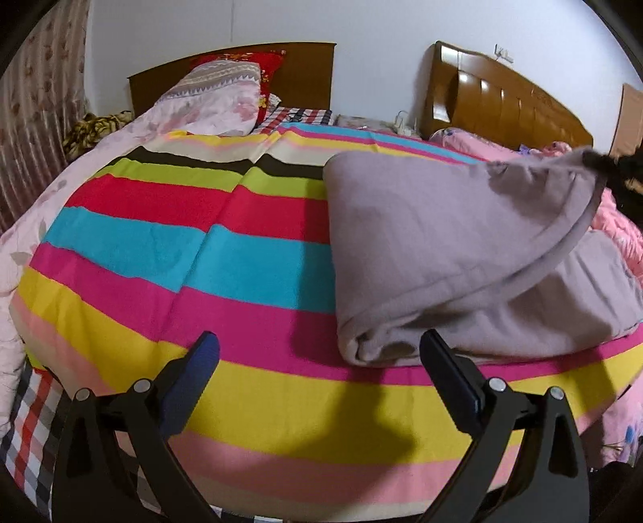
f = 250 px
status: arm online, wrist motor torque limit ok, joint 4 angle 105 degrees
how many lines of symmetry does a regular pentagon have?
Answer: a regular pentagon has five lines of symmetry.
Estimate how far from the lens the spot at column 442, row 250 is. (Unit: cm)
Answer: 13.9 centimetres.
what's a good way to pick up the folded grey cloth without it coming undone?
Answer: pinch through all the layers near a folded edge and lift it slowly.
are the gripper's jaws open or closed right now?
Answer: the jaws are open, with a wide gap between them.
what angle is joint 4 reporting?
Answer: 105 degrees
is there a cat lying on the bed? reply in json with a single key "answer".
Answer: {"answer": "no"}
